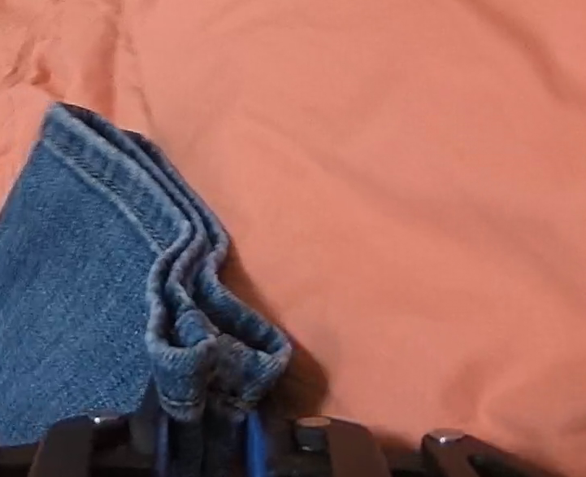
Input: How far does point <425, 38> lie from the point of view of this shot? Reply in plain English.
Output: Point <425, 38> appears at a camera distance of 17.7 cm.
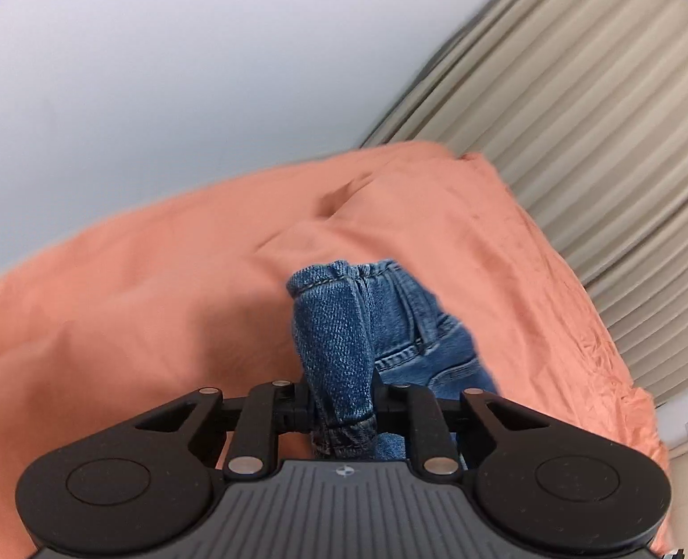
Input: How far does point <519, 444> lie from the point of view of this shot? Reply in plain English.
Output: Point <519, 444> appears at a camera distance of 6.0 cm.
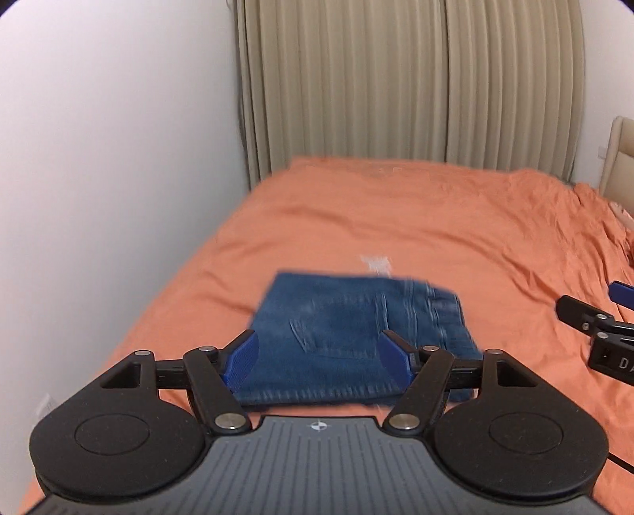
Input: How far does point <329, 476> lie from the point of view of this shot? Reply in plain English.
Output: Point <329, 476> appears at a camera distance of 4.5 cm.
